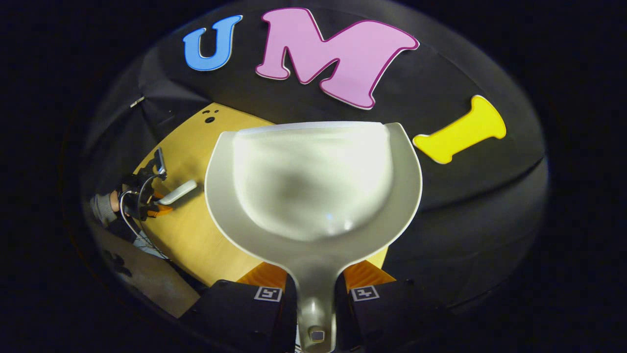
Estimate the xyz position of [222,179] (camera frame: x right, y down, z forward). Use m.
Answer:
(-0.100, -0.001, 0.149)

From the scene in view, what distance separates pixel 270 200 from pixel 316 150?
8.0cm

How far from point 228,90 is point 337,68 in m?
0.469

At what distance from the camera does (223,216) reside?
12.5cm

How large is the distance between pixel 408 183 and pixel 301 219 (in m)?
0.118

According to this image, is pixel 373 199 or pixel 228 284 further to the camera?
pixel 373 199

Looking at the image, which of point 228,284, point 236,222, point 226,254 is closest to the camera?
point 228,284

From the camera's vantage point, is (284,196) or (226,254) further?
(226,254)

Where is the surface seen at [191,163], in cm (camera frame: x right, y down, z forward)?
(-47.2, -7.3, 46.0)

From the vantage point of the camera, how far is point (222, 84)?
433 millimetres

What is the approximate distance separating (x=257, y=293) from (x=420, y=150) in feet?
1.683

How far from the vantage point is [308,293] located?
0.253ft

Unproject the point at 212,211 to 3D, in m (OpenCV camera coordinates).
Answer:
(-0.092, 0.032, 0.118)

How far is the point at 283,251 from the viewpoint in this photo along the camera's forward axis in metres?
0.124

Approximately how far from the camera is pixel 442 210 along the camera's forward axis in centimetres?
44.4

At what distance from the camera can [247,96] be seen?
479mm

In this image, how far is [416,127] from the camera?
13.10 inches

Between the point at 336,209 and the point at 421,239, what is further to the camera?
the point at 421,239

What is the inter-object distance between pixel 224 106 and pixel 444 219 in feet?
3.748

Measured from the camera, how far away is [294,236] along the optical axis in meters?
0.149

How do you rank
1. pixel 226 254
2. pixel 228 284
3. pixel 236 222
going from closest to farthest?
pixel 228 284, pixel 236 222, pixel 226 254

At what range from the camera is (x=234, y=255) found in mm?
362

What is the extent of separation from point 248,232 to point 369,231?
4.57 inches
